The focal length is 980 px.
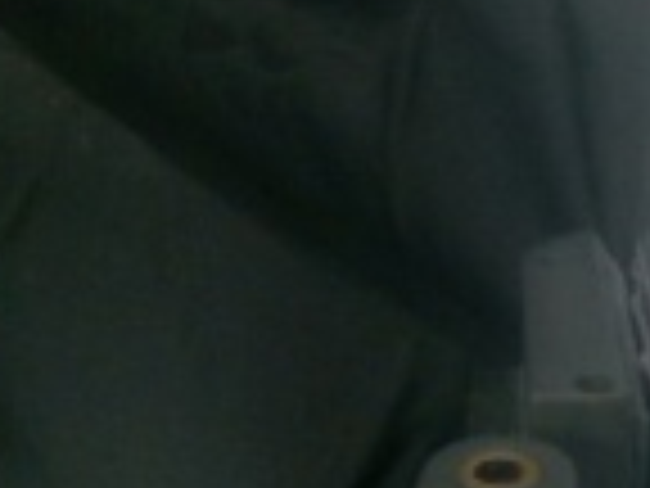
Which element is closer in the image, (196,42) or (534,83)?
(534,83)

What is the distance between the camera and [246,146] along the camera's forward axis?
0.151m

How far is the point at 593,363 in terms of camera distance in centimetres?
7.6

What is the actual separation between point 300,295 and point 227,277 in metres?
0.011

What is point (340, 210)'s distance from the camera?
141 millimetres

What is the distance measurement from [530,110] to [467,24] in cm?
1.8

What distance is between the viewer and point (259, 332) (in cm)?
13.5

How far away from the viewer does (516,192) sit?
0.123 meters

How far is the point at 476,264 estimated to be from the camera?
0.125 meters

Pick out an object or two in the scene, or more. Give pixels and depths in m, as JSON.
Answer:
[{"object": "garment", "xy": [29, 164], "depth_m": 0.159}]

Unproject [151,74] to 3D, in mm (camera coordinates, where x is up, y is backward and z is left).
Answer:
(26, -162, 26)

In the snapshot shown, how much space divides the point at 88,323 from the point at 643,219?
76 mm

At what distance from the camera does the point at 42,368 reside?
138 millimetres

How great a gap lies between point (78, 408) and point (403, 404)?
1.65 inches

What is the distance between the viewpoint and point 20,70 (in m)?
0.173

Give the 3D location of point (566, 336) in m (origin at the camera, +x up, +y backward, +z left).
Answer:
(-0.008, -0.081, -0.020)
